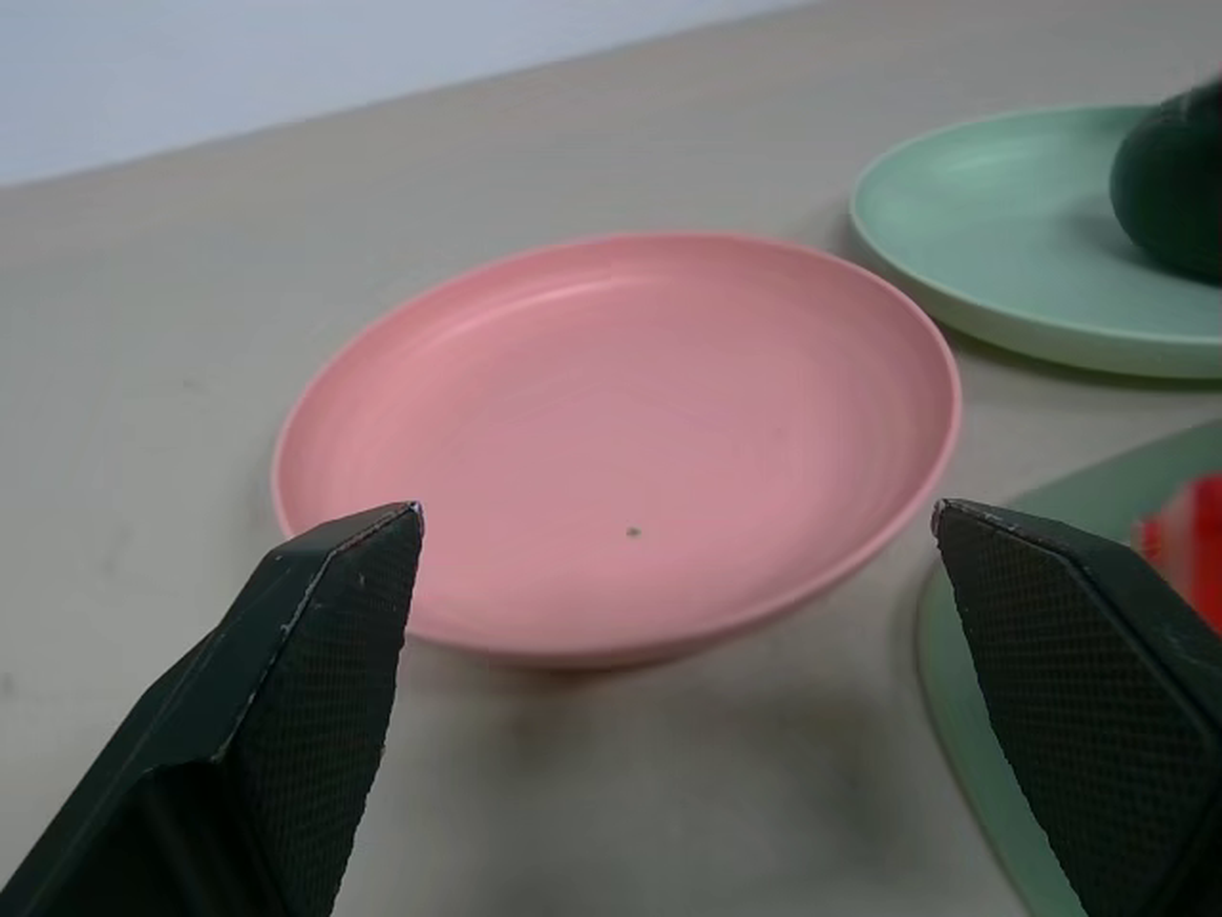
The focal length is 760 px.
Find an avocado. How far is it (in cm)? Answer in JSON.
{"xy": [1175, 180], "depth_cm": 23.5}
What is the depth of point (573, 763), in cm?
15.6
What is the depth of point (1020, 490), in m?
0.20
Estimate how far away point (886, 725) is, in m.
0.15
